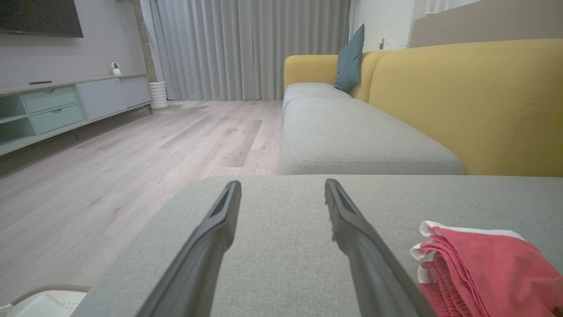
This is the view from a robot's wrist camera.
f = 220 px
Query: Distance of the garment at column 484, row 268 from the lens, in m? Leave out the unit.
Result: 0.19
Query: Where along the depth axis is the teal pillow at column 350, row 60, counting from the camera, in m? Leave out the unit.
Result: 1.75
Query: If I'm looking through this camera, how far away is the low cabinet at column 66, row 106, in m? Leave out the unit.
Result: 1.64
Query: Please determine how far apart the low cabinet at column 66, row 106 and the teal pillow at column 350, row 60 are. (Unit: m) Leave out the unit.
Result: 2.33
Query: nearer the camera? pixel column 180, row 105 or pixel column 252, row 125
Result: pixel column 252, row 125
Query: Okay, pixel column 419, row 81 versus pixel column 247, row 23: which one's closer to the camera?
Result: pixel column 419, row 81
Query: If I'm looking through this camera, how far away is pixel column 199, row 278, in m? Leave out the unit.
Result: 0.06
